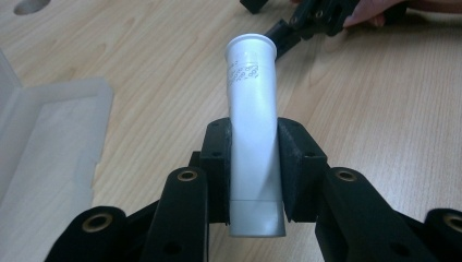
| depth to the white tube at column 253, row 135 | 0.096 metres. |
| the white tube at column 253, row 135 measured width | 0.019 metres. |
